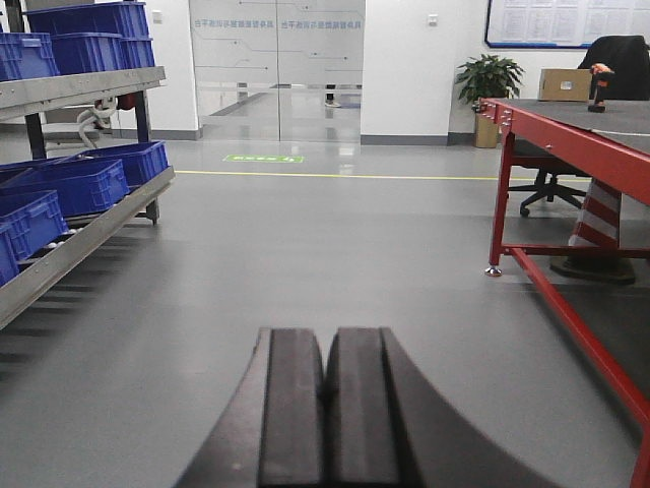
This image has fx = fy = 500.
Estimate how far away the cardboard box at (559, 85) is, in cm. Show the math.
Actual size: about 24.9 cm
Edges: (539, 85), (589, 85)
Apparent size = 589 - 539 = 50 px
Distance from the camera = focal length * actual size / apparent size = 500 * 24.9 / 50 = 249.0 cm
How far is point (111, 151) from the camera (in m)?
2.77
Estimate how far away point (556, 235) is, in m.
2.90
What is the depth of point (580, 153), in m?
1.51
